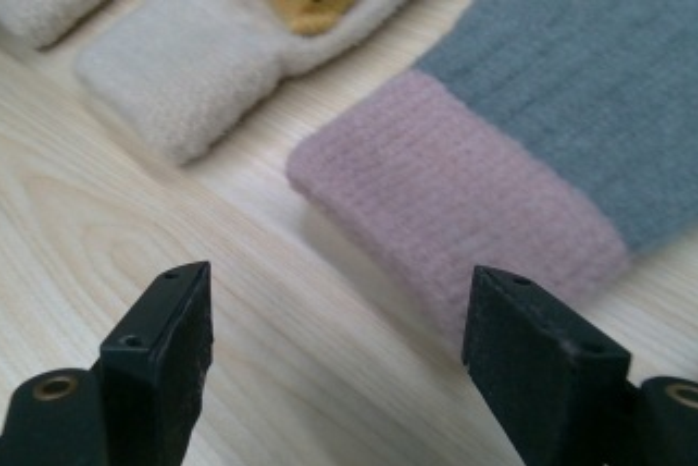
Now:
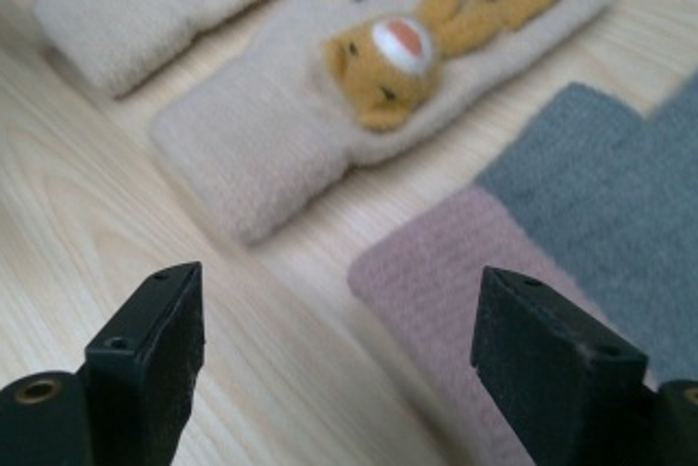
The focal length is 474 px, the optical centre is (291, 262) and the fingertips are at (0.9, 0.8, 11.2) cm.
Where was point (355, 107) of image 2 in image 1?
[283, 19]
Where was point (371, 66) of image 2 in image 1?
out of view
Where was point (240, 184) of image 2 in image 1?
[168, 96]
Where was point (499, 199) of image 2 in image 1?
[435, 77]
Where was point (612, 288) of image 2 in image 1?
[559, 147]
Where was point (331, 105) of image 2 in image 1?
[259, 20]
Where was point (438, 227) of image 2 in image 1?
[374, 108]
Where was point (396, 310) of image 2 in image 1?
[337, 189]
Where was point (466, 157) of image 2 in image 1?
[401, 59]
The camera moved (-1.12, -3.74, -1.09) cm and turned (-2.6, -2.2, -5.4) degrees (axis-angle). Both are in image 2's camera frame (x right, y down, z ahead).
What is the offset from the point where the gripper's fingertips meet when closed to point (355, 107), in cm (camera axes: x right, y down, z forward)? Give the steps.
Match in image 1: (283, 19)
Lens distortion: small
Corrected for the turn = (283, 19) rotated by (2.6, 2.2, 5.4) degrees = (326, -8)
Disparity in y = -8 - 107 = -115 px
Pixels from centre = -8 - 262 = -270 px
Depth = (focal length × move down - pixels from centre × move ahead) / disparity = (474 × (-3.74) - (-270) × (-1.09)) / (-115) = (-1772.76 - 294.3) / (-115) = -2067.06 / (-115) = 18.0 cm
Right of the camera = (x - centre x) × depth / focal length = (355 - 291) × 18.0 / 474 = 2.4 cm
Down from the camera = (y - centre y) × depth / focal length = (107 - 262) × 18.0 / 474 = -5.9 cm
Offset = (right, down, depth) - fingertips = (2.4, -5.9, 18.0) - (0.9, 0.8, 11.2) = (1.5, -6.7, 6.8) cm
Is that point where the fingertips would close? no
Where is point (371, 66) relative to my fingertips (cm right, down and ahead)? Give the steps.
Match in image 1: out of view, so can't triangulate
Estimated depth ≈ 16.2 cm
Right of the camera = (x - centre x) × depth / focal length = (371 - 291) × 16.2 / 474 = 2.7 cm
Down from the camera = (y - centre y) × depth / focal length = (66 - 262) × 16.2 / 474 = -6.7 cm
Offset = (right, down, depth) - fingertips = (2.7, -6.7, 16.2) - (0.9, 0.8, 11.2) = (1.8, -7.5, 5.0) cm
Is that point where the fingertips would close? no
